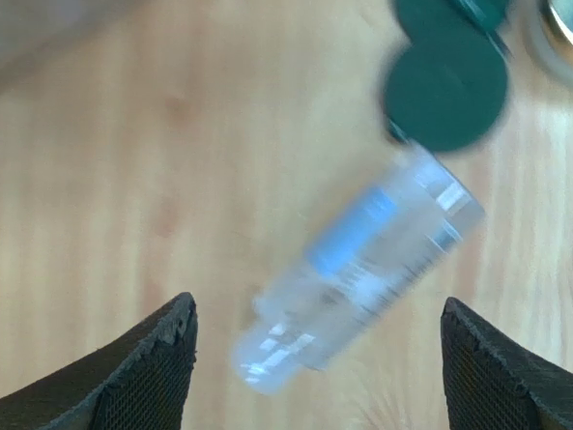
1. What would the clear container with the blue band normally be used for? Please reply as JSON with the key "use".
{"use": "holding and storing its contents"}
2. Depth of the spot at pixel (71, 192) from the viewer, in inches? Answer in JSON.
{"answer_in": 11.8}
3. Distance of the point at (446, 40) relative to the tube at (361, 263), in inches? Answer in JSON.
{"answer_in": 3.9}
4. What depth does the camera see the tube at (361, 263) at, in inches? Answer in JSON.
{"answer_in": 9.4}
5. How far from the camera would you say the point at (446, 40) is, in inches? Answer in JSON.
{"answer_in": 10.1}
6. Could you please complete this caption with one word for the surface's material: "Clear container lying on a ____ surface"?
Wooden
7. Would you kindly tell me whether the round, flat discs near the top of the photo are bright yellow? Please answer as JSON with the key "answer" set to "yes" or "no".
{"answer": "no"}
